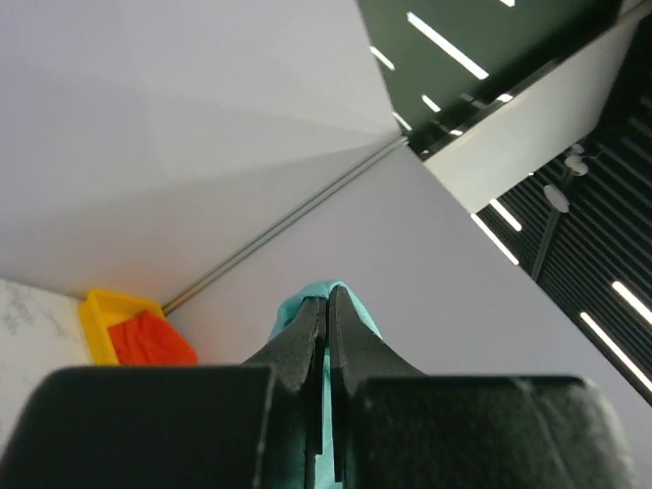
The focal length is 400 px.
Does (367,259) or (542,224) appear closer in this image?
(367,259)

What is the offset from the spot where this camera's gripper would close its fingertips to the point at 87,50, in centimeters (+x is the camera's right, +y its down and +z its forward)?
(-37.3, -31.8, 45.5)

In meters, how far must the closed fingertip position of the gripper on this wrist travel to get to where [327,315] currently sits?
0.037

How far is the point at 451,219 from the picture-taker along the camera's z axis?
3.328 ft

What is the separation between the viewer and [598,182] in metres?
2.635

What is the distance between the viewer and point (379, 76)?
936 millimetres

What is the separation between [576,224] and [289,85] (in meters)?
2.783

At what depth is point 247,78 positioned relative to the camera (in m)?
0.771

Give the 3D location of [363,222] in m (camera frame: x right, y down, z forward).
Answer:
(0.086, -0.064, 1.094)

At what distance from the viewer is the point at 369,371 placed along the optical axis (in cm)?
7.4

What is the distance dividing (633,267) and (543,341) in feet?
8.051

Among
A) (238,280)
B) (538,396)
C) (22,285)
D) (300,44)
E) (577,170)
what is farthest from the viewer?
(577,170)

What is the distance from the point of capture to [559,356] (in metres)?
0.843

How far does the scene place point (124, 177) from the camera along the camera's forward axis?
806 millimetres

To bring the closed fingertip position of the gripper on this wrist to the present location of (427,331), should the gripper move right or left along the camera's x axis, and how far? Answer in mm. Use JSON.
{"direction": "right", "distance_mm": 228}

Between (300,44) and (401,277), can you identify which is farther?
(401,277)

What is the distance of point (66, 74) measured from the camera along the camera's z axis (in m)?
0.616

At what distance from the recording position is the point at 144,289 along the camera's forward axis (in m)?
1.103

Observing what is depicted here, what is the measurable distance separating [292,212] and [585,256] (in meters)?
2.733

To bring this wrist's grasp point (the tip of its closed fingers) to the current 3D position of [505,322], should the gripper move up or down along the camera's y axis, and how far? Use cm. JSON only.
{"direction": "down", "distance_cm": 15.3}

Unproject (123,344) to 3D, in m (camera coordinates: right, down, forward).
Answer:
(-0.525, 0.249, 1.000)

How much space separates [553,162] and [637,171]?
19.59 inches

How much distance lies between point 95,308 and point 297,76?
714 mm

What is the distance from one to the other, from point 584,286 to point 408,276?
9.287 feet

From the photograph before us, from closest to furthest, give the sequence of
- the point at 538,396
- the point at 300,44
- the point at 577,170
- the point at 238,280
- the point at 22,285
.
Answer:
the point at 538,396
the point at 300,44
the point at 22,285
the point at 238,280
the point at 577,170

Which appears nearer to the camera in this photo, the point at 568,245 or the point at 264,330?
the point at 264,330

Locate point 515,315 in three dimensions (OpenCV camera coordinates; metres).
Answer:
(0.414, 0.156, 0.893)
